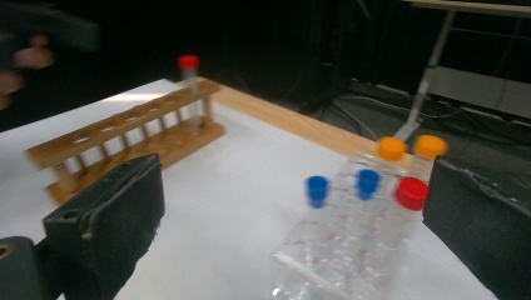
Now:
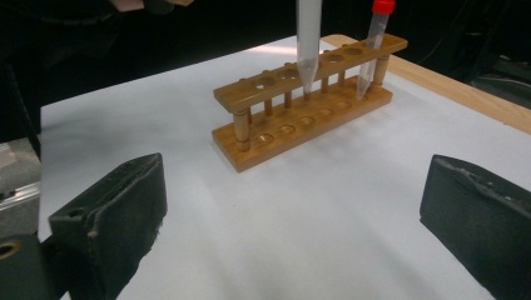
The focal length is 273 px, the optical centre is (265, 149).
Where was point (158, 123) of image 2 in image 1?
out of view
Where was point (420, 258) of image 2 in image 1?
[224, 258]
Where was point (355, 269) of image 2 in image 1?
[170, 282]
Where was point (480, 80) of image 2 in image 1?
[341, 99]
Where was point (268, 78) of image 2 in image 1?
[88, 131]
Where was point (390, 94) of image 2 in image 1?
[221, 127]
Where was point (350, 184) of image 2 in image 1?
[178, 210]
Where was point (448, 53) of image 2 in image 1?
[311, 80]
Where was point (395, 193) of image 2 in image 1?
[214, 210]
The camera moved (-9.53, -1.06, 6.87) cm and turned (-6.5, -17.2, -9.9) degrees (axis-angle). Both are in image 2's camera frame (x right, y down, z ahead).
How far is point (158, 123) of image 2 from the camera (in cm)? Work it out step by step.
Match in image 1: out of view, so can't triangulate
Depth ≈ 37.0 cm
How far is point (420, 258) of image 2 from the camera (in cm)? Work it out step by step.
Match in image 1: (224, 258)
Lens distortion: small
With the camera's turn undone = (224, 258) rotated by (6.5, 17.2, 9.9) degrees = (291, 221)
Disparity in x = 291 - 420 = -129 px
Pixels from centre = 291 - 265 = 26 px
Depth = (focal length × move right - pixels from centre × move ahead) / disparity = (273 × (-9.53) - 26 × 6.87) / (-129) = (-2601.69 - 178.62) / (-129) = -2780.31 / (-129) = 21.6 cm
